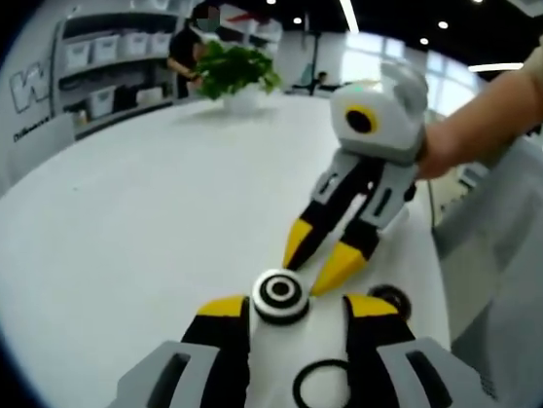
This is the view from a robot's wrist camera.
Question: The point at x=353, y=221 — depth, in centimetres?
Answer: 15.0 centimetres

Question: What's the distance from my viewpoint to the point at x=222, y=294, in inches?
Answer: 6.1 inches

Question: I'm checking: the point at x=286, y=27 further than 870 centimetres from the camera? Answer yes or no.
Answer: no

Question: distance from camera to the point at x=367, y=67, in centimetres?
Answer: 354.8 centimetres

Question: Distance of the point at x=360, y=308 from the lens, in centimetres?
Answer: 8.4 centimetres

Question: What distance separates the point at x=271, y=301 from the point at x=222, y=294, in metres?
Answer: 0.046 metres

